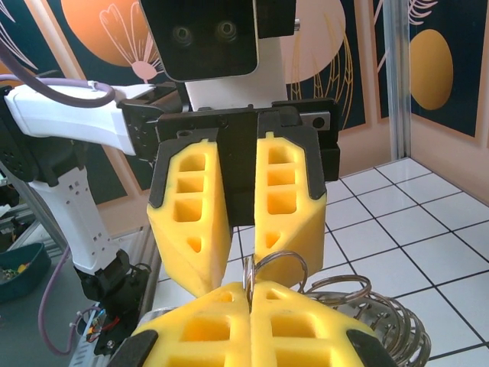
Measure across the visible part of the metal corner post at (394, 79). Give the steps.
Real size ~ 5.0 cm
Edge pixels: (387, 79), (408, 79)
Size in pixels = 408 - 387 = 21 px
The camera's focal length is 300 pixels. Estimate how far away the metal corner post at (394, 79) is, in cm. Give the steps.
Depth = focal length * real size / size in pixels = 300 * 5.0 / 21 = 71.4 cm
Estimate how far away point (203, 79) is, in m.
0.14
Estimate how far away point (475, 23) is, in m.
0.53
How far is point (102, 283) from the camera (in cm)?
53.1
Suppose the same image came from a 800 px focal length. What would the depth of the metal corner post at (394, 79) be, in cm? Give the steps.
Depth = focal length * real size / size in pixels = 800 * 5.0 / 21 = 190.5 cm
